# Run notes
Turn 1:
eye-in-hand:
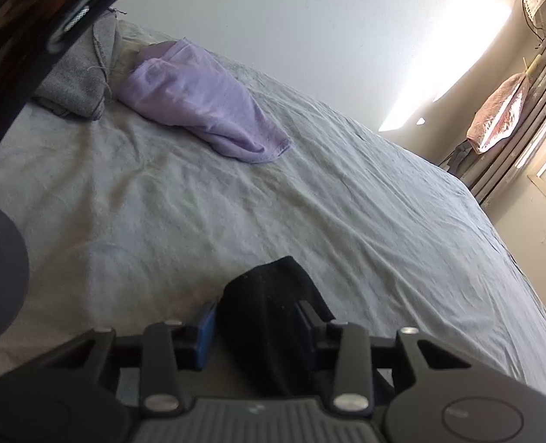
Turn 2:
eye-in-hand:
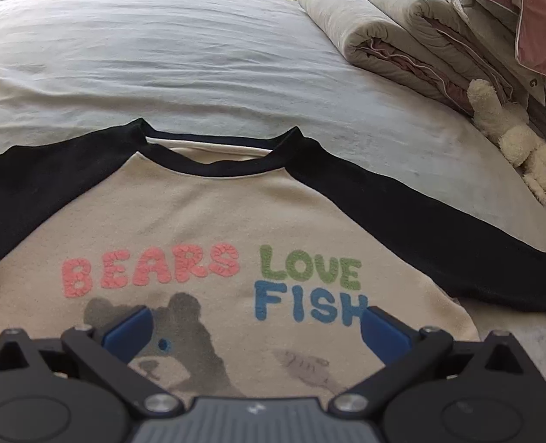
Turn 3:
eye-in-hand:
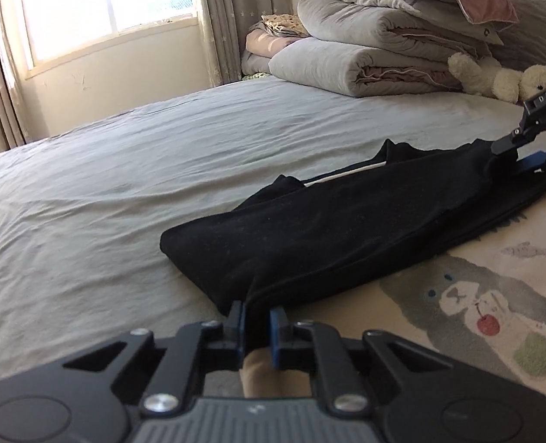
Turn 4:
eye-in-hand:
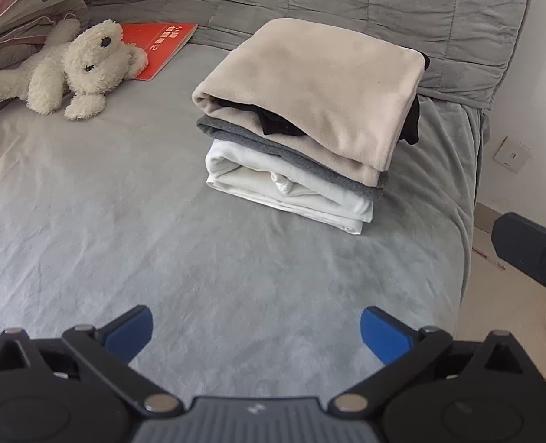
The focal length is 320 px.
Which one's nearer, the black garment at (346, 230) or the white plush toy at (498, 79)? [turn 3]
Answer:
The black garment is nearer the lens.
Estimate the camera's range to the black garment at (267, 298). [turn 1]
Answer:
164 millimetres.
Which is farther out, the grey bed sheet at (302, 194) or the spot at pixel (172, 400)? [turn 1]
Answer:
The grey bed sheet at (302, 194) is deeper.
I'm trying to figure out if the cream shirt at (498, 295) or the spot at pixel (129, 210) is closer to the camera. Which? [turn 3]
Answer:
The cream shirt at (498, 295) sits closer.
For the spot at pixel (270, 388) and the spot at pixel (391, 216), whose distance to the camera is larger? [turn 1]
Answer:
Farther: the spot at pixel (391, 216)
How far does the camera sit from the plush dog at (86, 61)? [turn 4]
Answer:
Maybe 404 millimetres.
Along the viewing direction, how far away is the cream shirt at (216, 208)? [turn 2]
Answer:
The depth is 232 millimetres.
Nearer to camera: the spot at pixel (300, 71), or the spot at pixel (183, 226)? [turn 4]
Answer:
The spot at pixel (300, 71) sits closer.
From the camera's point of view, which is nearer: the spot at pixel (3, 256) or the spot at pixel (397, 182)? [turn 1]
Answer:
The spot at pixel (3, 256) is closer to the camera.
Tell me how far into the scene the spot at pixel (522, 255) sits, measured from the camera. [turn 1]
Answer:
1802 millimetres from the camera.
